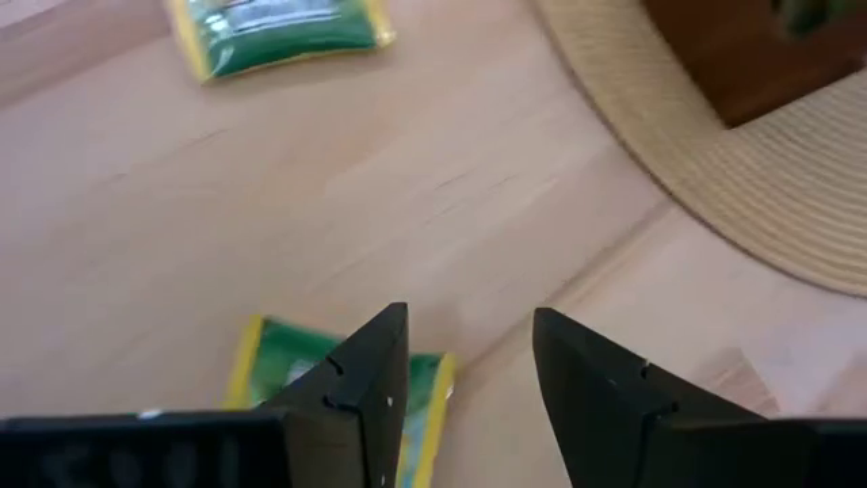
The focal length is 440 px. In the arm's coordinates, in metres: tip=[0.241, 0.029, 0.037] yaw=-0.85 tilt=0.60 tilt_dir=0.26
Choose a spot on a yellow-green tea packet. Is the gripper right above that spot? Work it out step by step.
Yellow-green tea packet: at (278, 359)
Spot straight below the gripper: (427, 326)
Gap right in the picture: about -0.050 m
Gap up in the picture: about -0.011 m
Picture right, in the arm's axes = (cos(yaw), sin(yaw)) = (cos(-0.85), sin(-0.85)) = (0.660, -0.751)
Picture up, in the arm's axes = (-sin(yaw), cos(yaw)) = (0.751, 0.660)
Move = gap right * picture right + gap up * picture up = -0.050 * (0.660, -0.751) + (-0.011) * (0.751, 0.660) = (-0.041, 0.030) m
Goal = tip + move = (0.241, 0.029) + (-0.041, 0.030) = (0.200, 0.059) m
Distance to move = sqrt((-0.041)^2 + 0.030^2) = 0.051 m
Lined up (within 0.02 m)? 0.051 >= 0.02, so no
